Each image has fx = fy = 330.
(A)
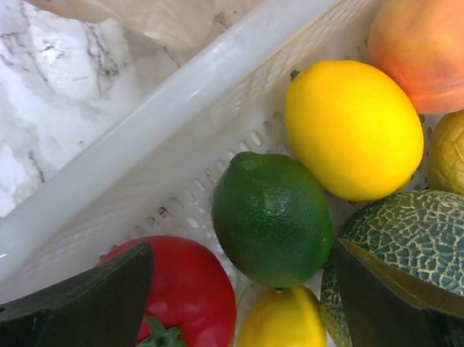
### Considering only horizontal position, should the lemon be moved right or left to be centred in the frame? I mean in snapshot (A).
left

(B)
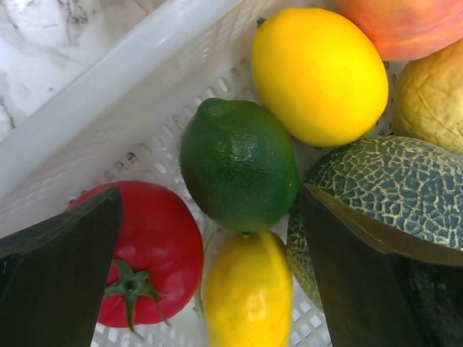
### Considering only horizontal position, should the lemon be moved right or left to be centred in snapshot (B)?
left

